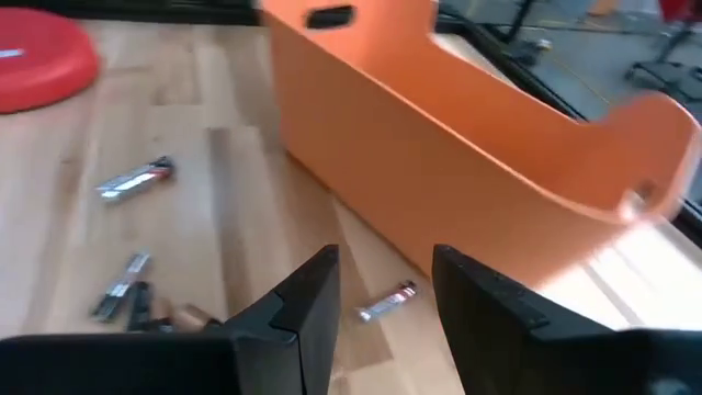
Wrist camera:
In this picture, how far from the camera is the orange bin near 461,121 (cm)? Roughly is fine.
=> approximately 35cm
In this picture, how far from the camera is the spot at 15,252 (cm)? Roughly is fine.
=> approximately 21cm
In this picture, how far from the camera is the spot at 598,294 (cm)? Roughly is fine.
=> approximately 26cm
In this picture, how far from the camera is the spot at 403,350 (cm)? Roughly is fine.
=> approximately 21cm
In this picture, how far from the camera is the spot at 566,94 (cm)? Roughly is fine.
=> approximately 252cm
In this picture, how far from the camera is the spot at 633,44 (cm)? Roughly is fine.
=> approximately 363cm
